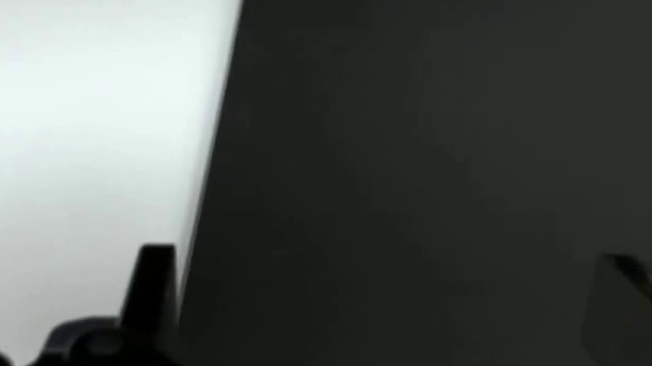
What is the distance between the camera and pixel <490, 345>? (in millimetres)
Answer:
The camera is 575 millimetres from pixel <490, 345>.
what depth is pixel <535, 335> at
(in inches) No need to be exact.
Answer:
Around 22 inches.
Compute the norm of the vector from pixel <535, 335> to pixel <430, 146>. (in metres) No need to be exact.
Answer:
approx 0.17 metres
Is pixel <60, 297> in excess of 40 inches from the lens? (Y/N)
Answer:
N
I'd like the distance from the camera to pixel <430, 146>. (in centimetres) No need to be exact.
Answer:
I'd estimate 51 centimetres.
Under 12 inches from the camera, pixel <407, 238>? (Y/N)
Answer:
N
